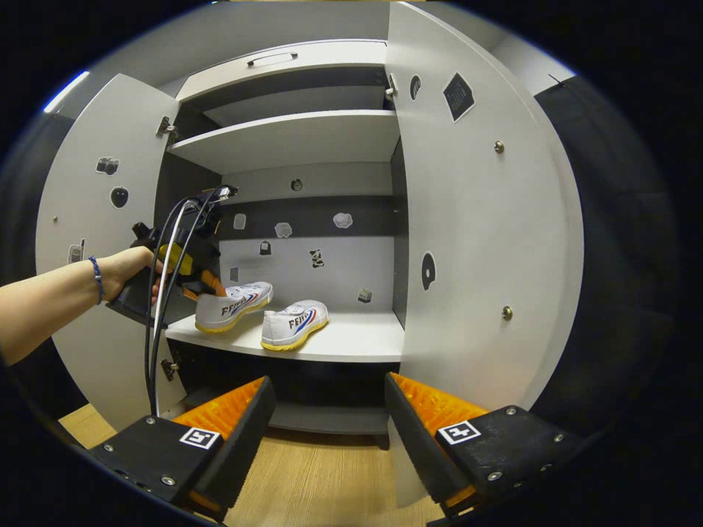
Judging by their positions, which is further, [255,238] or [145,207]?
[255,238]

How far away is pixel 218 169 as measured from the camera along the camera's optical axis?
52.6cm

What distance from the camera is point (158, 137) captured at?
279mm

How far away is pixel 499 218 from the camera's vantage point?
0.11m

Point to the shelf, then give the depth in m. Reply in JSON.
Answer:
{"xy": [360, 340], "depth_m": 0.392}

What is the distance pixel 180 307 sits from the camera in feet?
1.38

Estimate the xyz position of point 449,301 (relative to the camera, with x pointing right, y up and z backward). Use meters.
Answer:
(0.083, -0.035, -0.180)

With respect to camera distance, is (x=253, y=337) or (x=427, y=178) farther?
(x=253, y=337)

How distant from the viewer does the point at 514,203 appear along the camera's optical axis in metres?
0.09

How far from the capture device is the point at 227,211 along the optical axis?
601 mm

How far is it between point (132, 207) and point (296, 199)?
418 millimetres

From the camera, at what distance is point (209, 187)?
20.95 inches

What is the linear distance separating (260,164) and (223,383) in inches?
26.32

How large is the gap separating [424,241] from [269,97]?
0.55 meters

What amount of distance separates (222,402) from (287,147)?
1.762 feet

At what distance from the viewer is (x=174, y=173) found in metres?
0.37

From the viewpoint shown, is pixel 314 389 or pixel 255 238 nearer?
pixel 314 389

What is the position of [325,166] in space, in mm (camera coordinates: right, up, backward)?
(-65, 304, -589)
